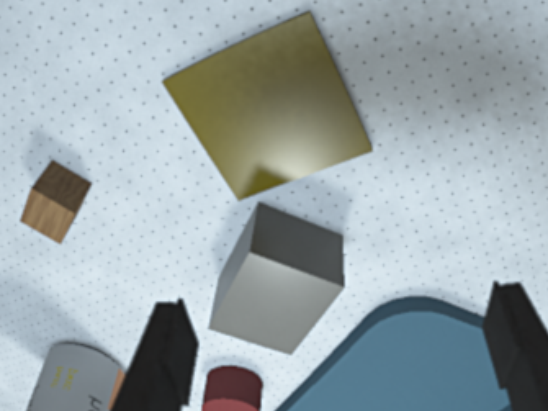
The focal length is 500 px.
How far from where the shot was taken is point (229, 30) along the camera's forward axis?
0.201 metres

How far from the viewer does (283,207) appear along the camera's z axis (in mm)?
255

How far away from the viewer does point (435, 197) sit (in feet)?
0.797

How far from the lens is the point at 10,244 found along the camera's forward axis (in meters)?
0.289

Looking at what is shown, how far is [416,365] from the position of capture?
32.6 cm

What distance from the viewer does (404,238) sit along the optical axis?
26.1cm

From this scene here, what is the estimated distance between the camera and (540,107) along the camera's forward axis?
206 mm
